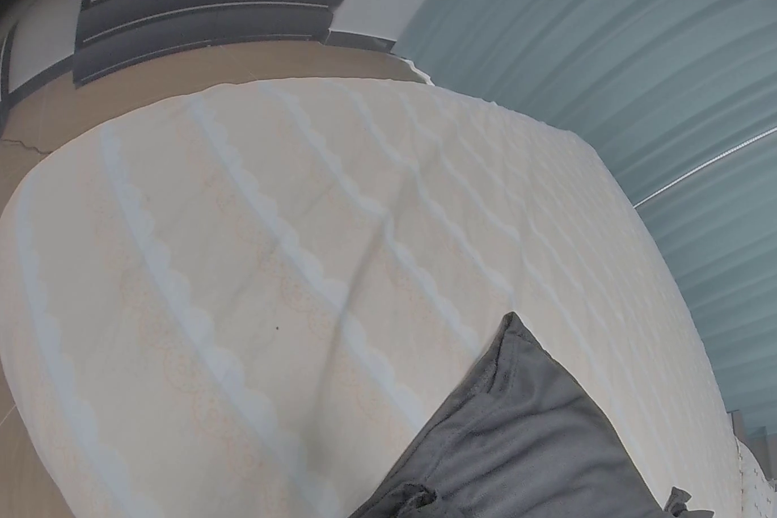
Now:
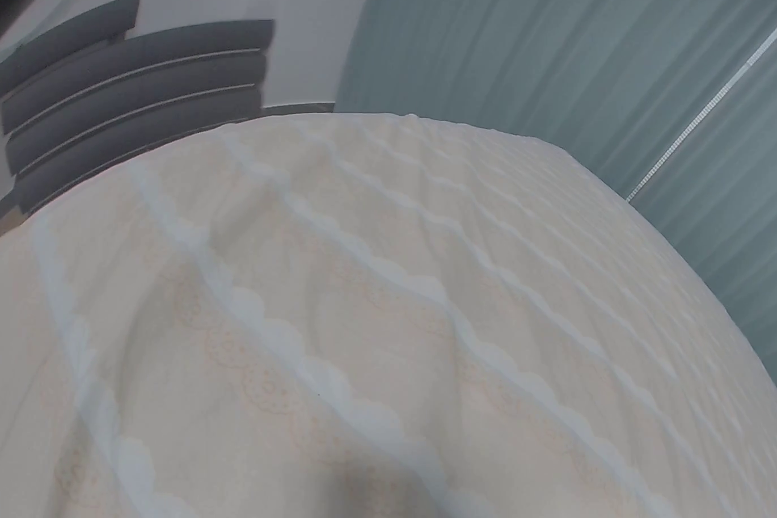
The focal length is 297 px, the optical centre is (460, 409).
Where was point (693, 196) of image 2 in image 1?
[694, 217]
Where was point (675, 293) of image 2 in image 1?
[645, 284]
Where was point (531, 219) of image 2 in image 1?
[559, 207]
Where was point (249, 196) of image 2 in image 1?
[424, 149]
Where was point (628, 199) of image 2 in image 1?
[635, 205]
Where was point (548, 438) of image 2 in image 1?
[553, 312]
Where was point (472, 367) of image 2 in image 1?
[526, 272]
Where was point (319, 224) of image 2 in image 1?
[461, 180]
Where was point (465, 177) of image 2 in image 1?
[525, 169]
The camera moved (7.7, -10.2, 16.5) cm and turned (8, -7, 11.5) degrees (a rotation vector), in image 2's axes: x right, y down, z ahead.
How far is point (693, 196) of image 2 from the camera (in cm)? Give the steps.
In image 1: (694, 217)
Lens distortion: too large to triangulate
Depth ≈ 81.0 cm
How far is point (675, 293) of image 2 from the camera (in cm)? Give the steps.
In image 1: (645, 284)
Lens distortion: too large to triangulate
Depth ≈ 43.6 cm
